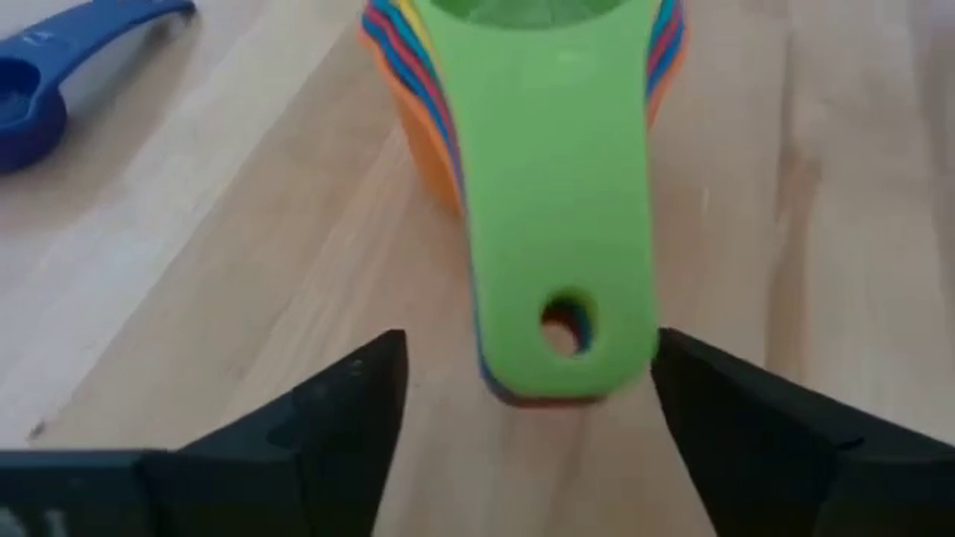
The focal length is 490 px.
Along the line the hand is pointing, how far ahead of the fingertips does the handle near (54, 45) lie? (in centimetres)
Approx. 11.6 cm
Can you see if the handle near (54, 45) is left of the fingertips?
Yes
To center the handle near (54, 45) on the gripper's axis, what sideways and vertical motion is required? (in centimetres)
Left: 18.3 cm, then up: 7.6 cm
